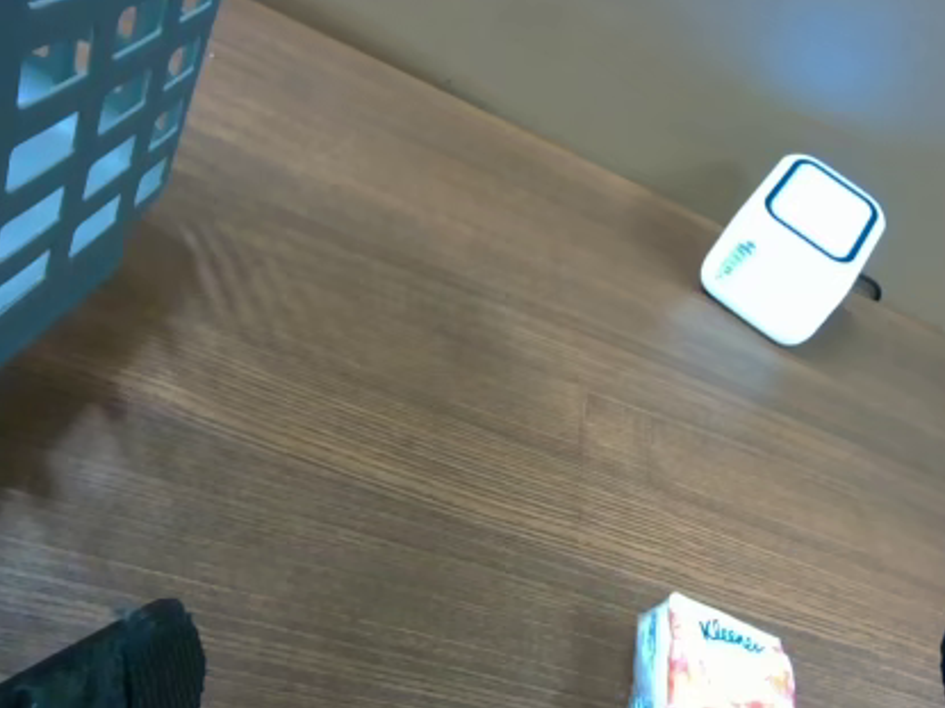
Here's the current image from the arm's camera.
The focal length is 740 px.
The gap between the jaw tips and the grey-blue plastic basket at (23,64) is about 6.3 inches.
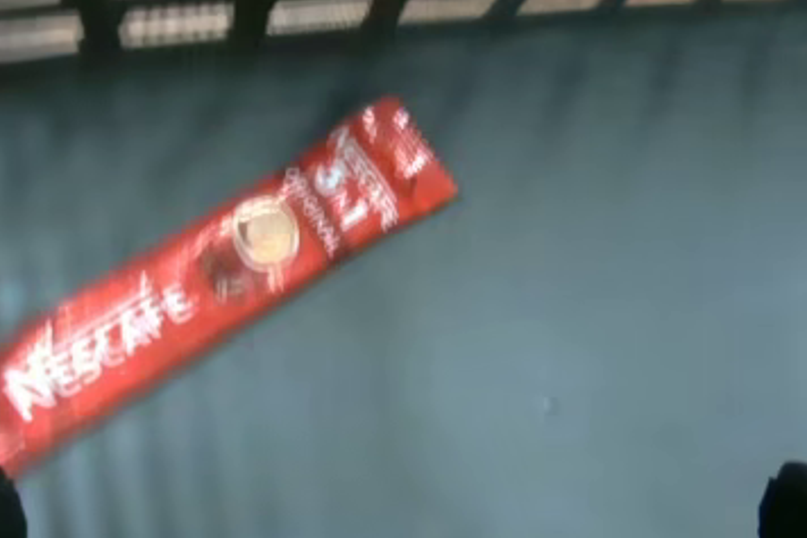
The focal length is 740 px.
The gap between the jaw tips and the red sachet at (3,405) is about 4.8 inches.
